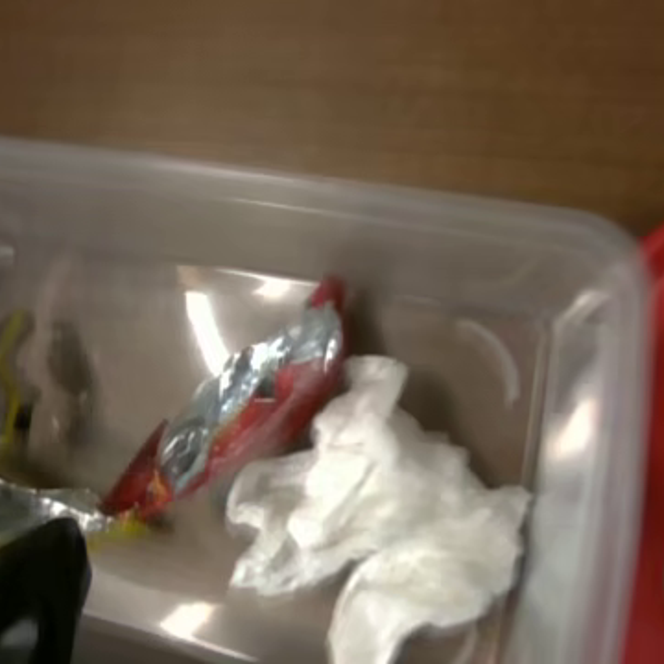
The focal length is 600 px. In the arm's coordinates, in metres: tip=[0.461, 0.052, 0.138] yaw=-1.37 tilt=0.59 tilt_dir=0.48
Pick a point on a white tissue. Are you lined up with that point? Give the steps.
White tissue: at (375, 500)
Going straight down, the gripper lands at: (439, 467)
Offset right in the picture ≈ -0.022 m
Offset up in the picture ≈ -0.011 m
Picture right, in the arm's axes = (cos(yaw), sin(yaw)) = (cos(-1.37), sin(-1.37)) = (0.199, -0.980)
Picture up, in the arm's axes = (-sin(yaw), cos(yaw)) = (0.980, 0.199)
Move = offset right * picture right + offset up * picture up = -0.022 * (0.199, -0.980) + (-0.011) * (0.980, 0.199) = (-0.015, 0.019) m
Target = tip + move = (0.461, 0.052) + (-0.015, 0.019) = (0.446, 0.071) m
Distance to move = sqrt((-0.015)^2 + 0.019^2) = 0.024 m
Lined up (within 0.02 m)? 0.024 >= 0.02, so no
